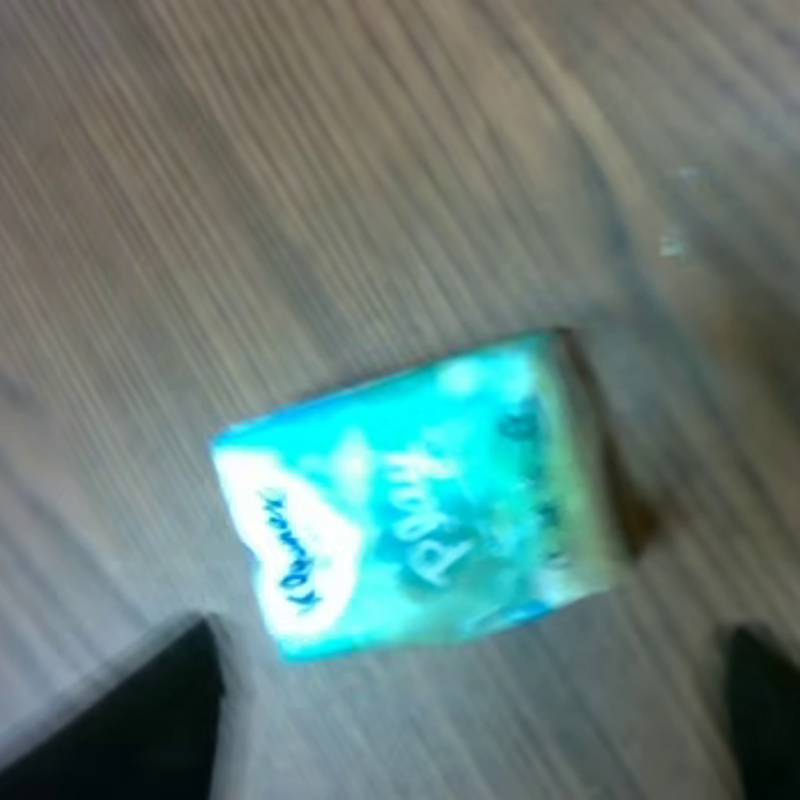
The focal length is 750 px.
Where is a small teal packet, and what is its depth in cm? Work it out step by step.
Location: (414, 490)
Edge pixels: (384, 380), (465, 637)
Span in the image = sqrt((465 - 384)^2 + (637 - 380)^2) = 269 px
Real span: about 5.1 cm
Distance from the camera = focal length * real span / span in the image = 750 * 5.1 / 269 = 14.2 cm
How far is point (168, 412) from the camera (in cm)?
19.0
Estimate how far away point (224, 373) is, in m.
0.18
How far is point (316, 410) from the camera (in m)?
0.15
